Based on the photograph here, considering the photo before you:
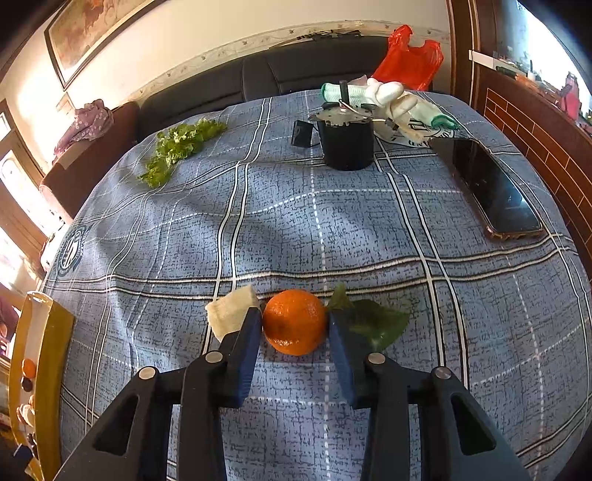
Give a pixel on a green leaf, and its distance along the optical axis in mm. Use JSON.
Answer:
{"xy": [374, 324], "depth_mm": 123}

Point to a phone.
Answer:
(488,189)

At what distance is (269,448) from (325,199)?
0.180 metres

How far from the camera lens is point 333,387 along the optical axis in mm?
108

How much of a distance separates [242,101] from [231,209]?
1217mm

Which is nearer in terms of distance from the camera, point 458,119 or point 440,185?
point 440,185

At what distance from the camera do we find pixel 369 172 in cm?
19.0

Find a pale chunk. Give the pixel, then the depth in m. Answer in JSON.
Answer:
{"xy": [231, 313], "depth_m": 0.130}

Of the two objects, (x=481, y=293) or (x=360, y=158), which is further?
(x=360, y=158)

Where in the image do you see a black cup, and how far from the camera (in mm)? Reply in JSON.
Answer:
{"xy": [347, 143], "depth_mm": 194}

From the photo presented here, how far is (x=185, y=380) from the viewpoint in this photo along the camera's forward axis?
0.062 meters

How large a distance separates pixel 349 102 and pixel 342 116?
3.1 centimetres

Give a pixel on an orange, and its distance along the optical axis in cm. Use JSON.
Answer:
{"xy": [295, 321], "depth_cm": 11.0}

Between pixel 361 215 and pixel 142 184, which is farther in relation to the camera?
pixel 142 184

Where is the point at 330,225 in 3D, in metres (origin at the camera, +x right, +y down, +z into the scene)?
(0.029, -0.023, 0.169)

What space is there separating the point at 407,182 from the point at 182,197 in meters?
0.245

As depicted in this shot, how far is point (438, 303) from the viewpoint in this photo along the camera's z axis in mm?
121

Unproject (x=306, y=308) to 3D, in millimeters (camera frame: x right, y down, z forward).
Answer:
(7, 26, 113)

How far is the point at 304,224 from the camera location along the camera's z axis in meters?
0.181

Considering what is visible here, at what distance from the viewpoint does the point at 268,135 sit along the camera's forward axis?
30.3cm

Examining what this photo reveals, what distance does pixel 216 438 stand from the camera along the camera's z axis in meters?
0.044

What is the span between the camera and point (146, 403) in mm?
49
